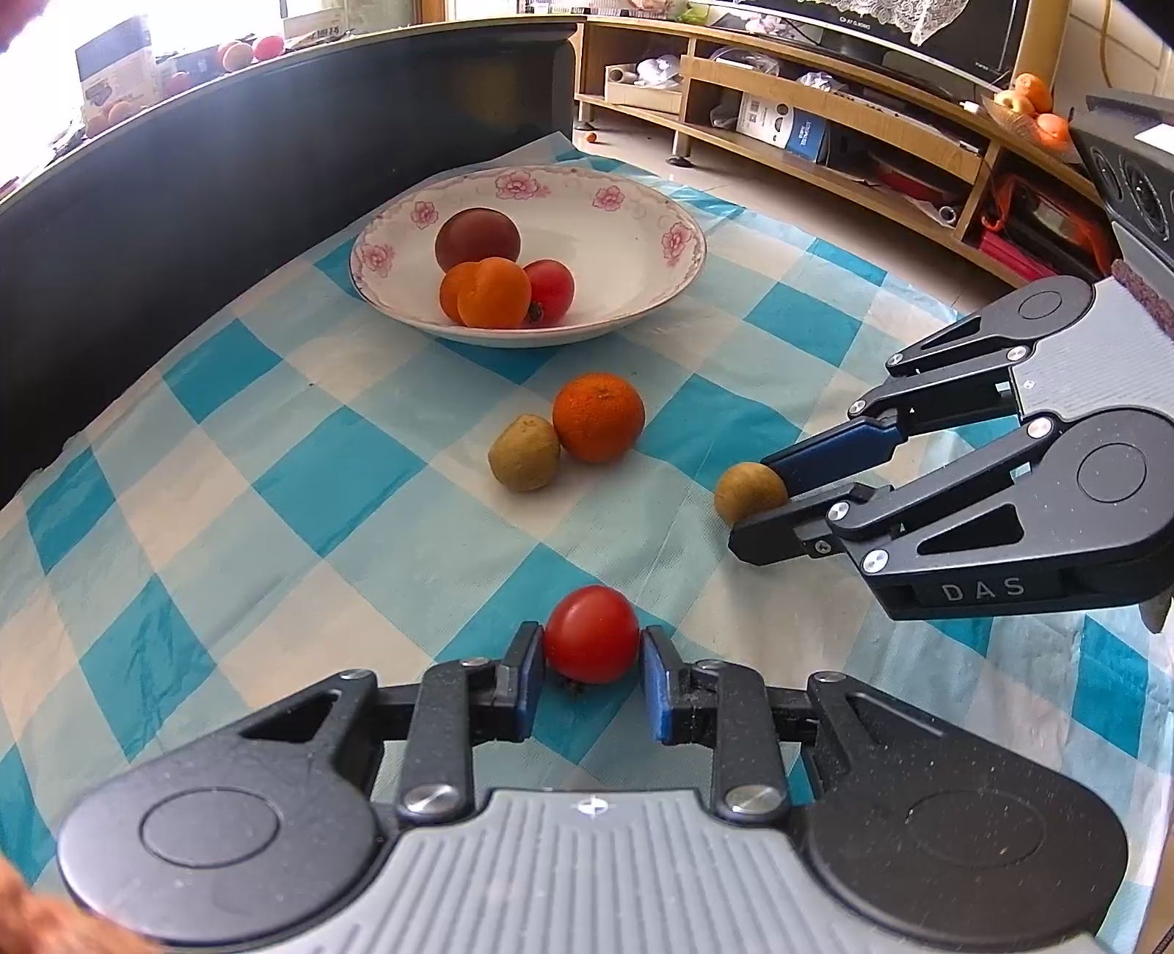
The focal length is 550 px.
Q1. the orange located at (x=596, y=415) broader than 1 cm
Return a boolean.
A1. true

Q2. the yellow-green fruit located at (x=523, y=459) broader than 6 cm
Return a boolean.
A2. false

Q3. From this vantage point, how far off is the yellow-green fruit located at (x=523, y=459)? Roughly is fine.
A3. about 19 cm

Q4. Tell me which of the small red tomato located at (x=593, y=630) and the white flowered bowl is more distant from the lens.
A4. the white flowered bowl

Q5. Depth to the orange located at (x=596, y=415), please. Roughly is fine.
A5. about 19 cm

